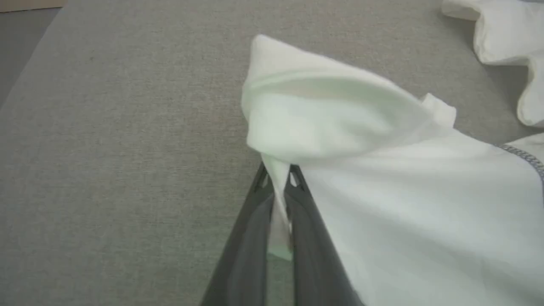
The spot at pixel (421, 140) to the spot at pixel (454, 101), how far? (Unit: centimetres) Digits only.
4.9
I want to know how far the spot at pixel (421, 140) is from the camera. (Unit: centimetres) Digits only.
15.0
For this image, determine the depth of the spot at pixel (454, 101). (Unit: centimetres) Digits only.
16.0
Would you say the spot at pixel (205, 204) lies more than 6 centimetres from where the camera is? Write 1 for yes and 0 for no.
1
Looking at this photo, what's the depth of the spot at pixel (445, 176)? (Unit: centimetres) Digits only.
14.0
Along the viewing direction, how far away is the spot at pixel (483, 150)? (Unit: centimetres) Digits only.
14.5
